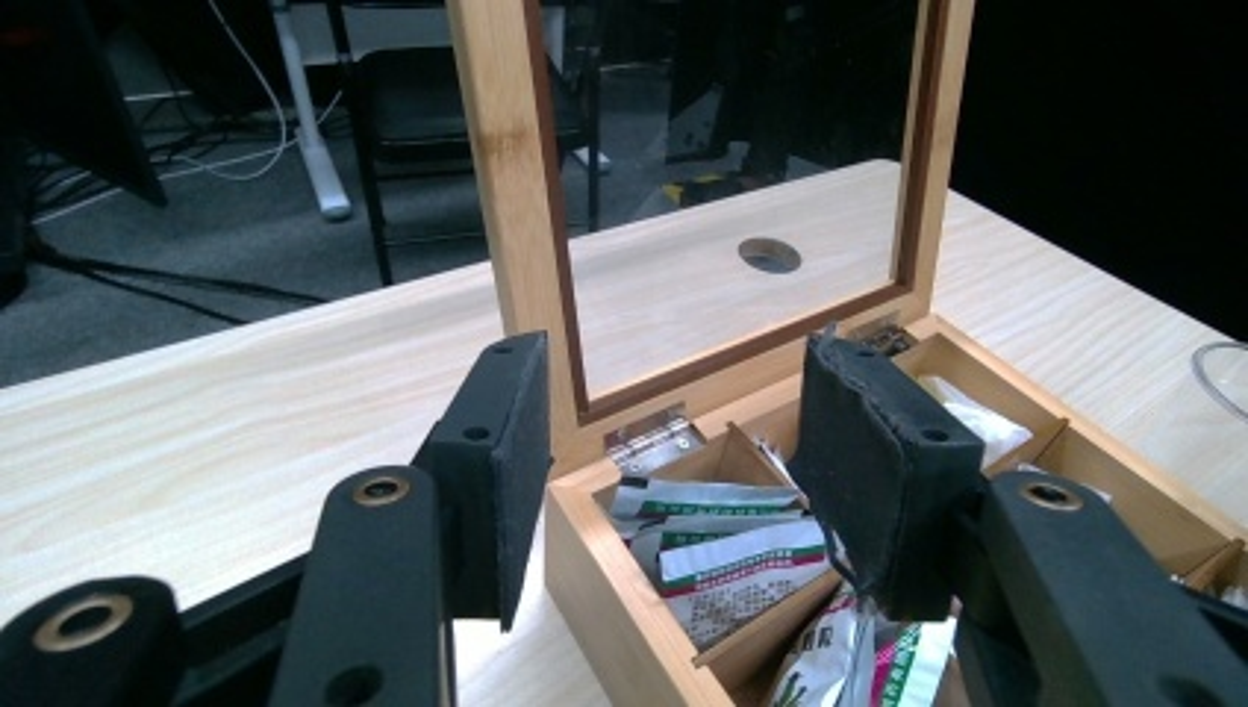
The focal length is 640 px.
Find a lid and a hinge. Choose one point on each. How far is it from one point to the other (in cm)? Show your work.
Lid: pixel (669, 310), depth ≈ 25.2 cm
Hinge: pixel (660, 437), depth ≈ 25.5 cm
Offset across the image ≈ 5.0 cm
Depth offset = 25.5 - 25.2 = 0.3 cm
Straight-line distance = √(offset across the image² + depth offset²) = √(5.0² + 0.3²) = 5.0 cm
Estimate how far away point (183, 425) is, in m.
0.329
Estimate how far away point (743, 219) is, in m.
0.258
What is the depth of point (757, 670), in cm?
23.0
